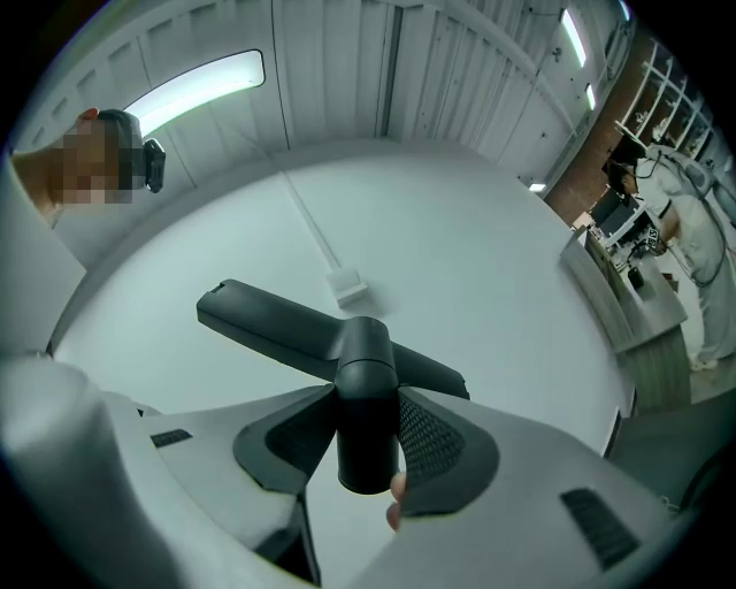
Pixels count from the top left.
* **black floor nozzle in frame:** yes
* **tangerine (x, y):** no tangerine in this image
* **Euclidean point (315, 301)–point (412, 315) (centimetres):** 25.9
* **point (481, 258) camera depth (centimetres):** 56.9
